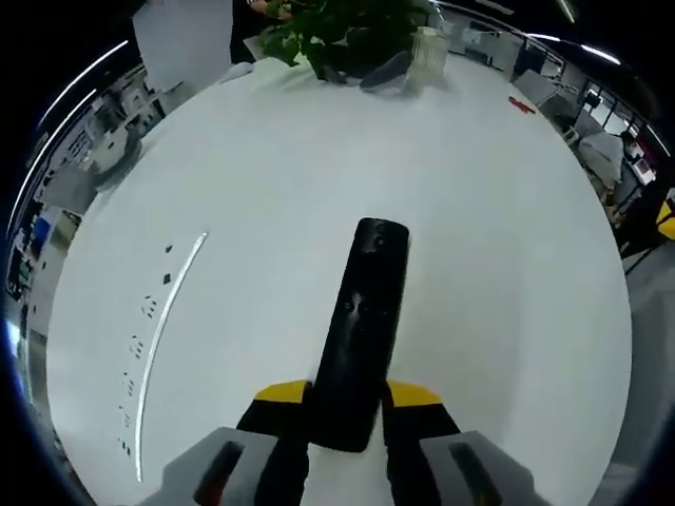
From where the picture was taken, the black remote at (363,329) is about 4.7 inches away.
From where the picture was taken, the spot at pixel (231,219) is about 7.4 inches away.
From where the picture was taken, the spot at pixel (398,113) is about 10.3 inches away.
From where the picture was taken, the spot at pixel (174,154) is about 10.2 inches away.
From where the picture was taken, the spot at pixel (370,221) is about 5.9 inches away.
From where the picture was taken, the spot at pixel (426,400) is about 3.2 inches away.
